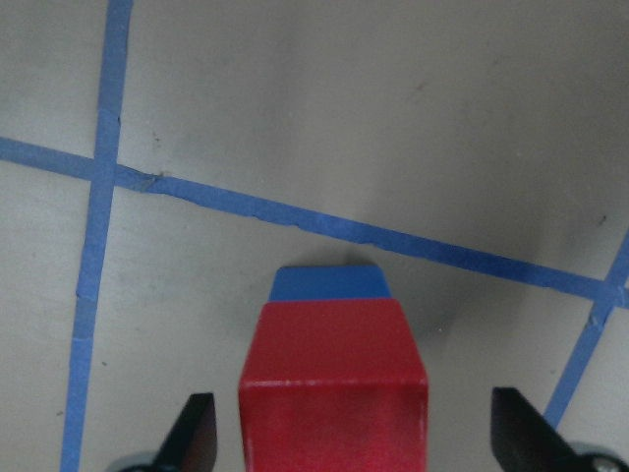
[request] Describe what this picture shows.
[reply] A gripper's dark fingers are on either side of a red block, with a blue block just beyond it, on a pale surface marked with lines of blue tape.
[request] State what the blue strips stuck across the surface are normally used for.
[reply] marking or masking areas
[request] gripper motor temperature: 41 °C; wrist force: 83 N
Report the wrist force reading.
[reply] 83 N
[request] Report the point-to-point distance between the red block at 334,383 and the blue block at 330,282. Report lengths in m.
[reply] around 0.076 m
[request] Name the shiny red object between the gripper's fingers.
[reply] a red block
